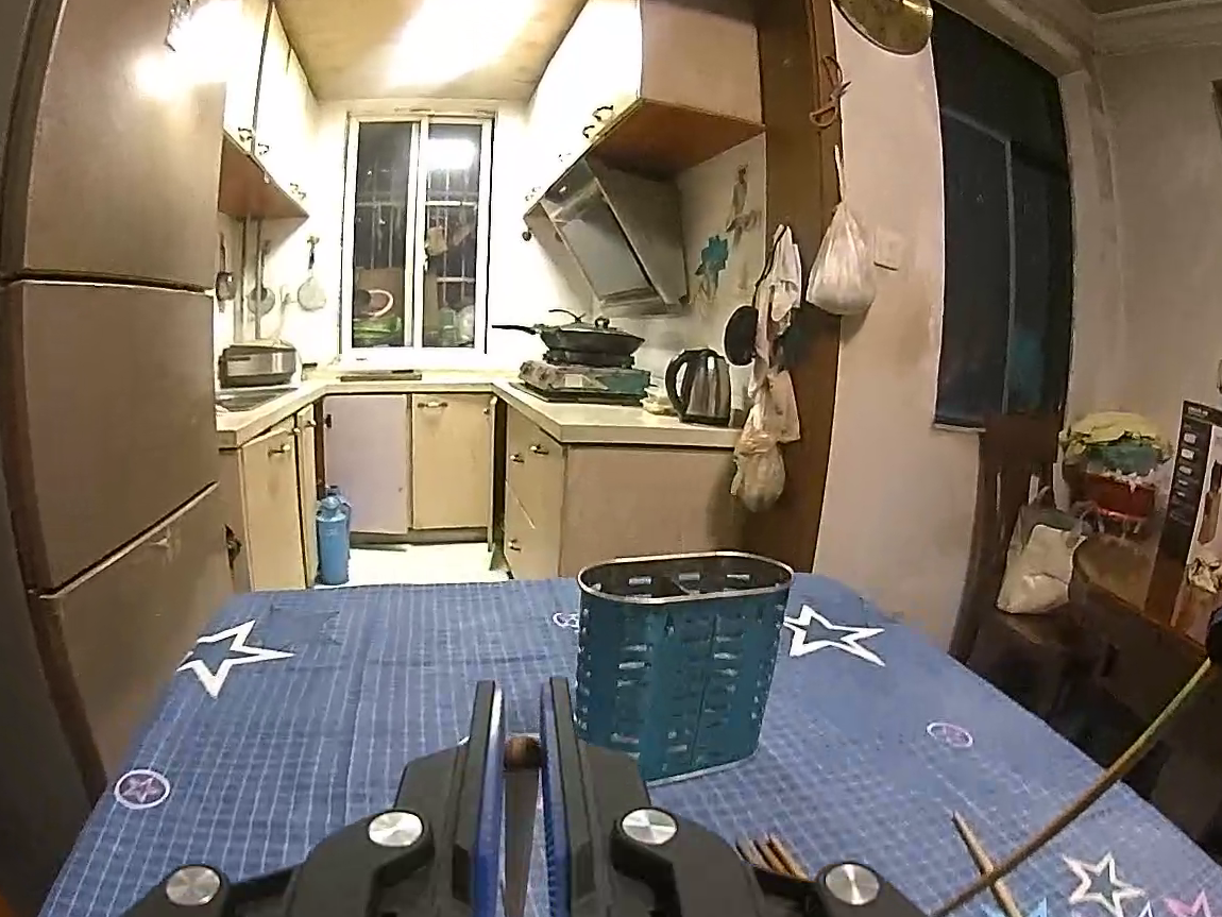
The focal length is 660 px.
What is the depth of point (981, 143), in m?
1.29
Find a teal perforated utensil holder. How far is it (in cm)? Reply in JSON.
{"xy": [680, 667], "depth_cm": 39.4}
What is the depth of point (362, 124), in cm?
288.8
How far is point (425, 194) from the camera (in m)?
3.11
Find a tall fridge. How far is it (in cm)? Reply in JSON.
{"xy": [116, 322], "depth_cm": 67.8}
